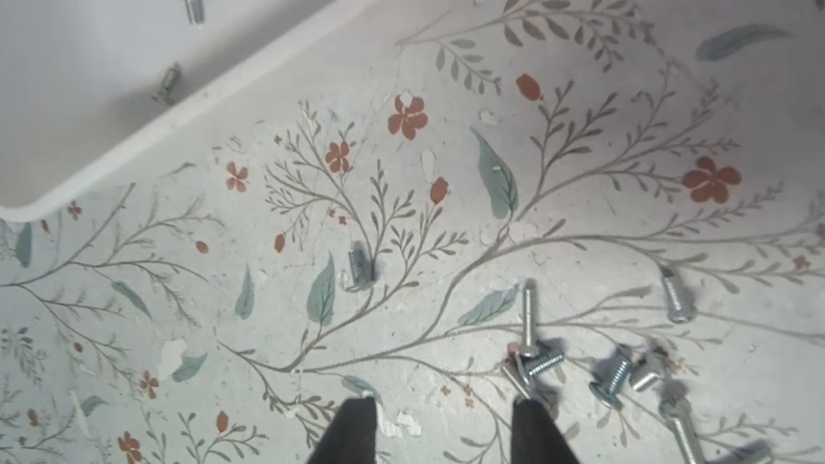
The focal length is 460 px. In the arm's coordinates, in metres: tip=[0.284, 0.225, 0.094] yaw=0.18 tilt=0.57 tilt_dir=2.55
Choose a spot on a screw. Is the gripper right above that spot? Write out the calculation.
Screw: at (681, 312)
Going straight down, the gripper lands at: (532, 301)
Gap right in the picture ≈ 0.047 m
Gap up in the picture ≈ 0.004 m
Picture right, in the arm's axes = (cos(yaw), sin(yaw)) = (cos(0.18), sin(0.18)) = (0.984, 0.179)
Picture up, in the arm's axes = (-sin(yaw), cos(yaw)) = (-0.179, 0.984)
Move = gap right · picture right + gap up · picture up = 0.047 · (0.984, 0.179) + 0.004 · (-0.179, 0.984) = (0.046, 0.012) m
New position = tip + move = (0.284, 0.225) + (0.046, 0.012) = (0.330, 0.237) m
Length of the move = √(0.046² + 0.012²) = 0.048 m
Lined up (within 0.02 m)? 0.048 ≥ 0.02, so no
